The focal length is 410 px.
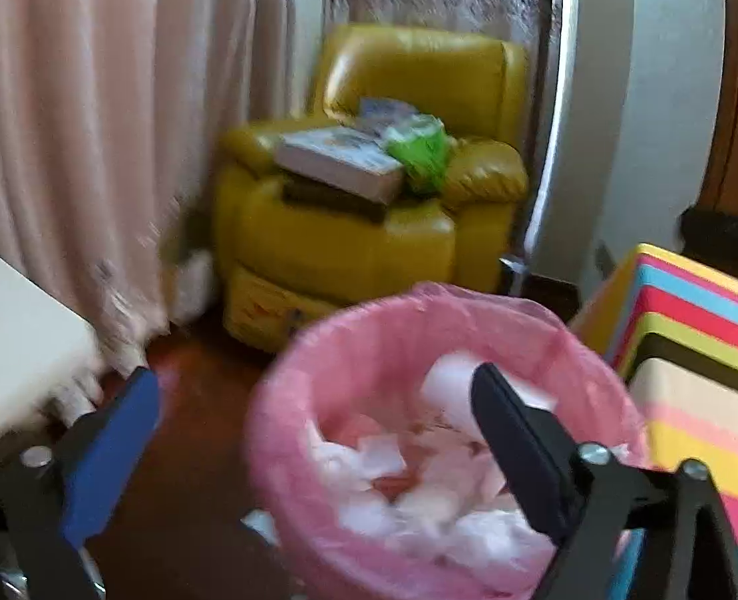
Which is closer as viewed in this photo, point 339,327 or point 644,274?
point 339,327

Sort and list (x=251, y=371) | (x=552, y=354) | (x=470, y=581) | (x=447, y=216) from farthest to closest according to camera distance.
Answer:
(x=251, y=371) → (x=447, y=216) → (x=552, y=354) → (x=470, y=581)

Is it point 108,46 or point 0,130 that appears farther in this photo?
point 108,46

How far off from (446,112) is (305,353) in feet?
4.507

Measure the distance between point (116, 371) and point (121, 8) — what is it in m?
0.960

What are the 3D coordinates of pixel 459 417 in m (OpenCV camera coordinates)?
(0.064, 0.081, 0.272)

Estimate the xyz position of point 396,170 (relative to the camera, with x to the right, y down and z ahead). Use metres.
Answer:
(0.079, -0.342, 1.058)

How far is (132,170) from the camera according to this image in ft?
2.863

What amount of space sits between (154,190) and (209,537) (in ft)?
2.955

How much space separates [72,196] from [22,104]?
24.5 centimetres

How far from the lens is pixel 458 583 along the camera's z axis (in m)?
0.146

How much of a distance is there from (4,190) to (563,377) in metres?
0.865

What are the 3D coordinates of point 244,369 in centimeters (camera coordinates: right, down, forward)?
(-37.4, 21.6, 120.1)

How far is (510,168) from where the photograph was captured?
98.3cm

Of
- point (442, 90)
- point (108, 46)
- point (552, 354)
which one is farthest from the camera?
point (442, 90)

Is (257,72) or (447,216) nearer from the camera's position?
(447,216)

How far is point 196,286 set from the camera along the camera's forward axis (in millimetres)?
1200

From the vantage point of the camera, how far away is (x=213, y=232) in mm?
1201

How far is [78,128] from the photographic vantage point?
635 mm

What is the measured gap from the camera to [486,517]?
22.2cm

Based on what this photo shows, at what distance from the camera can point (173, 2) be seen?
0.795m

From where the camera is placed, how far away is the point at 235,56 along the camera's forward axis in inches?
45.05

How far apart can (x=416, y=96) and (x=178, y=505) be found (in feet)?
4.955
